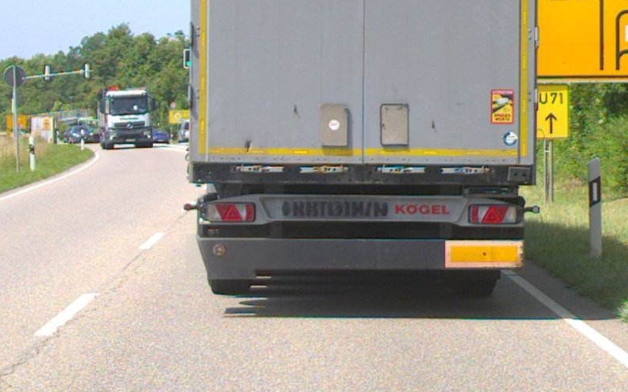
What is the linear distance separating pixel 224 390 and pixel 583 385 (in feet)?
6.85

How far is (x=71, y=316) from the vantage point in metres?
20.2

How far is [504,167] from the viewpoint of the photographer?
1906 cm

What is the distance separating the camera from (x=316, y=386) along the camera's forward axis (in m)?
15.2

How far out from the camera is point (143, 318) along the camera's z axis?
65.9 ft

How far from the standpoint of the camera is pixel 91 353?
56.6 ft

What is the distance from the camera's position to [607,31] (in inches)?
1727

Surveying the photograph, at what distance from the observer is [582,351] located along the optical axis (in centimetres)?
1775

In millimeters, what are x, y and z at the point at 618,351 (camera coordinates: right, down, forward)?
(2006, 1017, 17767)

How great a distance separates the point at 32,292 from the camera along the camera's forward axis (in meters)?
23.7

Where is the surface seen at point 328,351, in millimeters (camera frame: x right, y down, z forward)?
(96, 998, 17476)

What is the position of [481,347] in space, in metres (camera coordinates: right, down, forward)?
(1.12, 1.01, 17.99)

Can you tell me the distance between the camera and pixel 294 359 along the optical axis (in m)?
16.9
